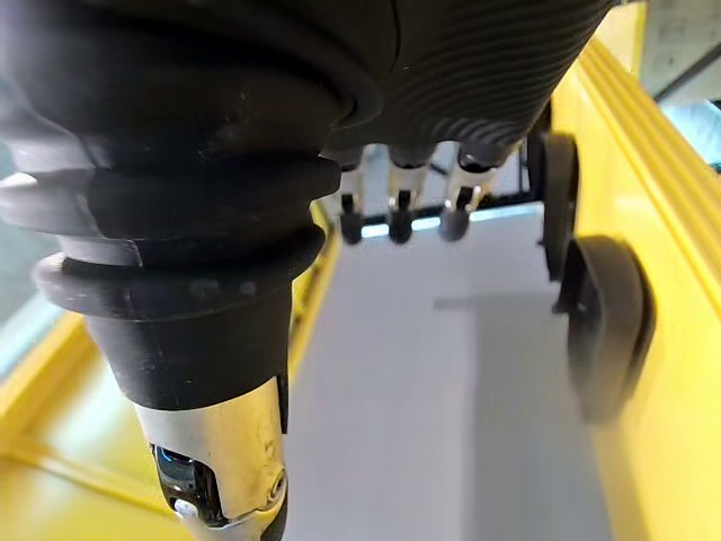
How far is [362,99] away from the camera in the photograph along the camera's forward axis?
66mm

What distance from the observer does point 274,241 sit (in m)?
0.06

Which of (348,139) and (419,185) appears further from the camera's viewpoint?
(419,185)

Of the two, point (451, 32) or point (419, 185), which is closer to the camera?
point (451, 32)

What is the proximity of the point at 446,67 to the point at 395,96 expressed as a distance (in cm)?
1.3

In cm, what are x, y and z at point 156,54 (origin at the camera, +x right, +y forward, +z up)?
(-2.1, 3.6, 2.5)

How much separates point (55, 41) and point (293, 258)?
4.3cm

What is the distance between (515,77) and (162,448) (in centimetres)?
11.2

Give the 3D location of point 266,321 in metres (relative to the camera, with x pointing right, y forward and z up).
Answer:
(-0.017, 0.068, -0.007)

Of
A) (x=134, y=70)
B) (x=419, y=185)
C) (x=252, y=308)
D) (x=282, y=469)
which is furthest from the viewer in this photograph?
(x=419, y=185)

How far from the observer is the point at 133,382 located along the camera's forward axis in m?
0.07

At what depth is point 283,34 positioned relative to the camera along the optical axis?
0.04 meters

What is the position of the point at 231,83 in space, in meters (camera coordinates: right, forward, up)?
(-0.016, 0.044, 0.026)

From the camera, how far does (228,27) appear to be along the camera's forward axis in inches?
1.45

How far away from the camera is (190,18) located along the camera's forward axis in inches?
1.34

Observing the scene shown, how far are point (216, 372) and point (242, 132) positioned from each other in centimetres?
4.4

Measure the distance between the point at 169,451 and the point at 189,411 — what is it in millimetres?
12

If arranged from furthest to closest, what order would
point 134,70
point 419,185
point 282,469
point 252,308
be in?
point 419,185 → point 282,469 → point 252,308 → point 134,70

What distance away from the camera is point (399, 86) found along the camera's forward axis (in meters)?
0.08

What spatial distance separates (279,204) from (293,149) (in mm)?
10

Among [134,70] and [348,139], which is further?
[348,139]

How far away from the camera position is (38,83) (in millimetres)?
35

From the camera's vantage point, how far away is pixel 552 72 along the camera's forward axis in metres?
0.08
